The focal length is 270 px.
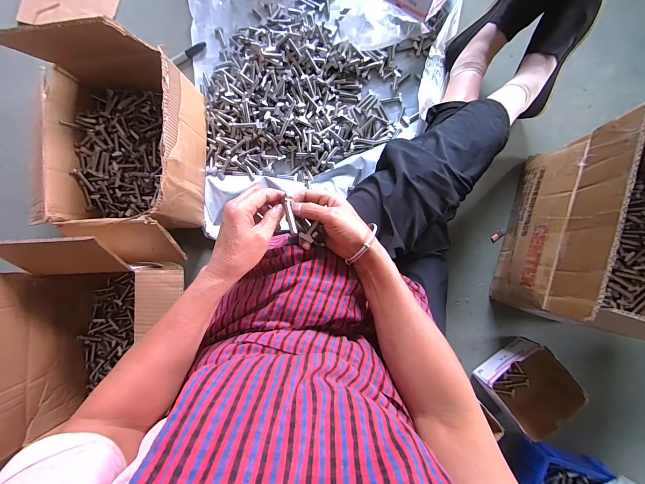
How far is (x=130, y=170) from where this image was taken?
2.009 feet

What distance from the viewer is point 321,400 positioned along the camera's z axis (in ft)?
0.678

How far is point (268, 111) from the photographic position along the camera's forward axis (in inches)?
25.66

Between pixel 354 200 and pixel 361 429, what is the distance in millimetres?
296

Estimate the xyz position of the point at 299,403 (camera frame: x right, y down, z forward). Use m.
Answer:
(-0.017, 0.119, 0.201)

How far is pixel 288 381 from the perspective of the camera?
0.210 meters

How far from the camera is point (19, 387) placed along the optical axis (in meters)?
0.522

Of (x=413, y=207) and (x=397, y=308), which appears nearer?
(x=397, y=308)

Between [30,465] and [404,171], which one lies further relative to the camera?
[404,171]

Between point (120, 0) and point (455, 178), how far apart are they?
990 mm

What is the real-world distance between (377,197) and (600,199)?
1.170ft

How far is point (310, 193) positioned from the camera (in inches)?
14.29

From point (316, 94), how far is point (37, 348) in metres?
0.817

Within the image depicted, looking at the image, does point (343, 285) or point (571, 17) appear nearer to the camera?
point (343, 285)

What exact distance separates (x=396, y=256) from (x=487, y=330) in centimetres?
39.7

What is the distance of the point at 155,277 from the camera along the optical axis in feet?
1.705

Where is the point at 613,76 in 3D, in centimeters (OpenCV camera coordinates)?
(71.3, -40.5, 67.0)

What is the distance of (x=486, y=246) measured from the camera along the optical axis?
65.9cm

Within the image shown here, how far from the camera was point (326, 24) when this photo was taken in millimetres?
697

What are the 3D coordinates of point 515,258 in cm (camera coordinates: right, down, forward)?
(40.9, 3.5, 57.9)

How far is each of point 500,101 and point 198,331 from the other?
0.665 m

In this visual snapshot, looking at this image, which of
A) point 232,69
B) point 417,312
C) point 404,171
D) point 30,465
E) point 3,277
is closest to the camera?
point 30,465

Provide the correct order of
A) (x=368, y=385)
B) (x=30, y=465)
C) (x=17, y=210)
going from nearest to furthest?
(x=30, y=465)
(x=368, y=385)
(x=17, y=210)
